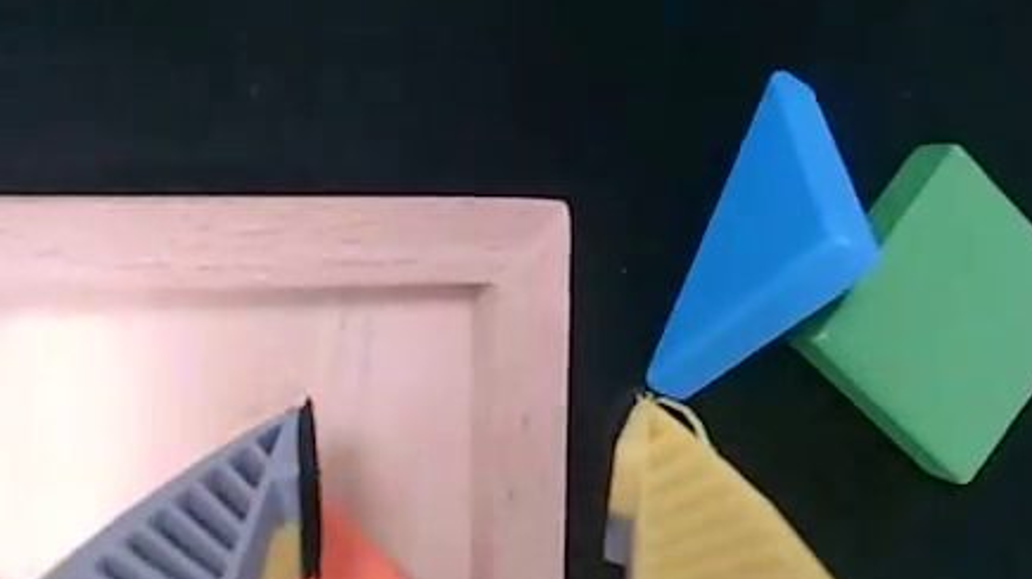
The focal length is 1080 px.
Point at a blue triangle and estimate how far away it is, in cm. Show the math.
Location: (765, 236)
Endpoints: (708, 226), (851, 286)
Span in the image = √((851 - 708)² + (286 - 226)²) = 155 px
Actual span ≈ 2.0 cm
Depth = focal length · actual span / span in the image = 1080 · 2.0 / 155 = 13.9 cm
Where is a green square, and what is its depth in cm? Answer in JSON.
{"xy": [947, 307], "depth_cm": 15.2}
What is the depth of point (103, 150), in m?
0.125
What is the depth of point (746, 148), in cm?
15.0
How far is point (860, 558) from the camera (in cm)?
16.3
